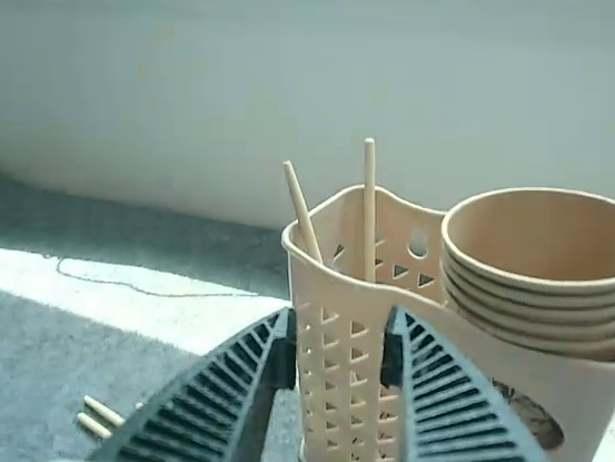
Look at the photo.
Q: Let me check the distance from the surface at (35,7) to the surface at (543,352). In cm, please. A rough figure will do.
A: About 56 centimetres
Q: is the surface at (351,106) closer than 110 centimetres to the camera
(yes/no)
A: Yes
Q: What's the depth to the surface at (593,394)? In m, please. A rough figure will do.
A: About 0.16 metres
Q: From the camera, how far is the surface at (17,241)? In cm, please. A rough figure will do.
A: About 53 centimetres
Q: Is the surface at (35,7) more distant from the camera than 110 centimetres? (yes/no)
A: No
